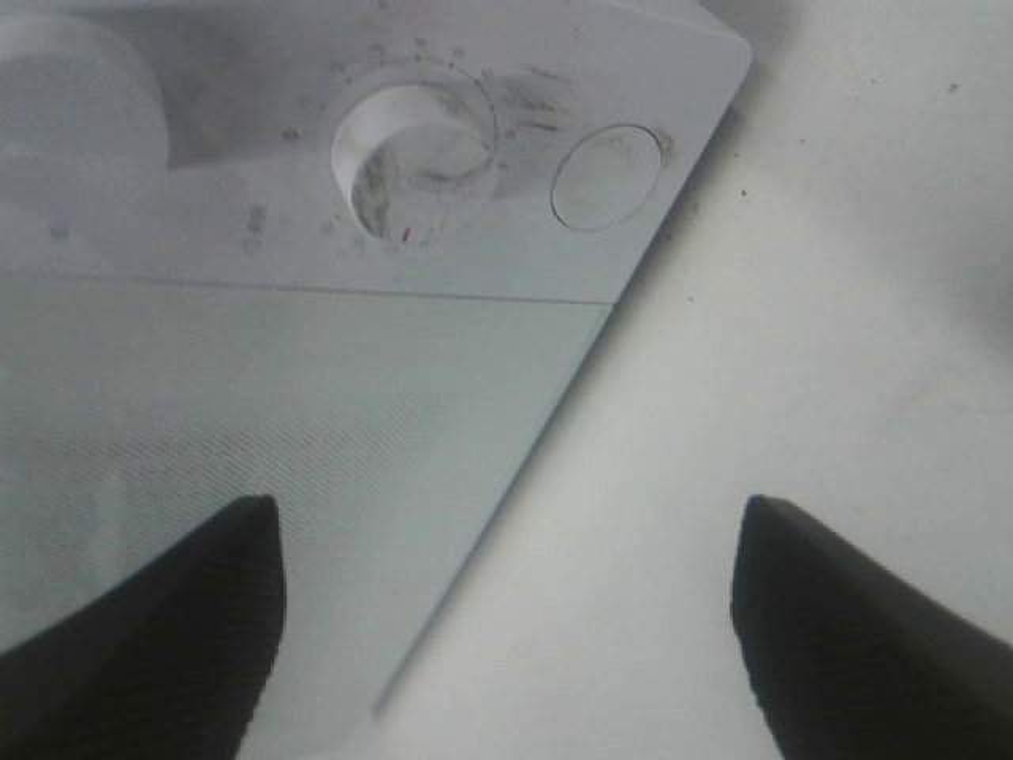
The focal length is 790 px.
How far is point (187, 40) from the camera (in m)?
0.16
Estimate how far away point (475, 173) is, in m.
0.19
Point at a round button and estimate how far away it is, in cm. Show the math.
Location: (610, 173)
Edge pixels: (563, 222), (651, 134)
Size in the image = sqrt((651 - 563)**2 + (222 - 134)**2) = 124 px
Physical size ~ 3.5 cm
Distance = focal length * physical size / size in the image = 790 * 3.5 / 124 = 22.3 cm
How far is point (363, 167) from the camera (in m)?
0.18
